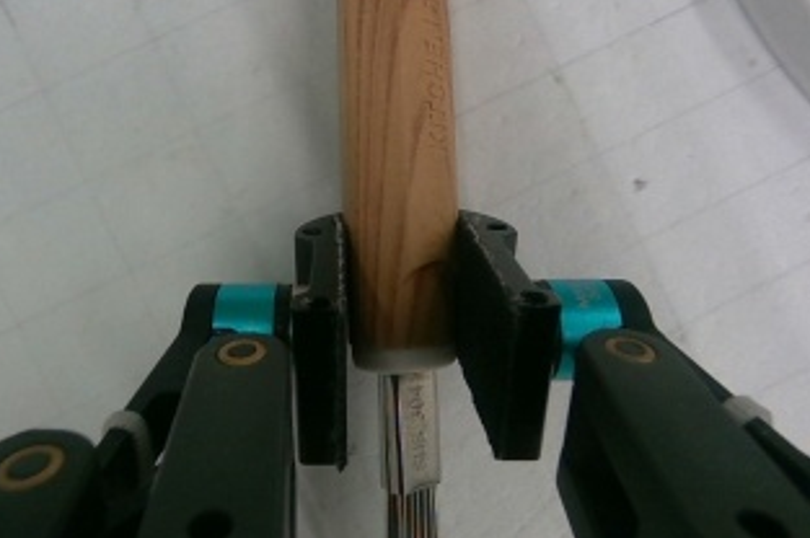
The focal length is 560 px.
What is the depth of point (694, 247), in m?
0.111
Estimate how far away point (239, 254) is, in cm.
10.8
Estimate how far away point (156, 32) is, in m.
0.109
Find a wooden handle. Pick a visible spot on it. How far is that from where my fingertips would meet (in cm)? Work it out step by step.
Where the fingertips would meet: pixel (385, 272), depth ~ 11.2 cm
Wooden handle: pixel (397, 50), depth ~ 8.7 cm
Forward = object depth - fingertip depth = 8.7 - 11.2 = -2.5 cm
Right of the fingertips ~ 0.0 cm
Down from the fingertips ~ -3.6 cm
Straight-line distance = sqrt(forward**2 + right**2 + down**2) = sqrt((-2.5)**2 + 0.0**2 + (-3.6)**2) = 4.4 cm
